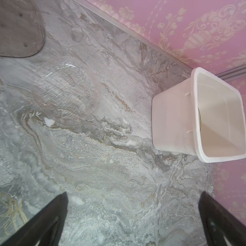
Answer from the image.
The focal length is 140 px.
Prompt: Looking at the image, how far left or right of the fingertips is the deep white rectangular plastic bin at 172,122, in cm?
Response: Right 11.8 cm

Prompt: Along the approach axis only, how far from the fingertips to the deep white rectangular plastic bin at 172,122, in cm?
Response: 29.7 cm

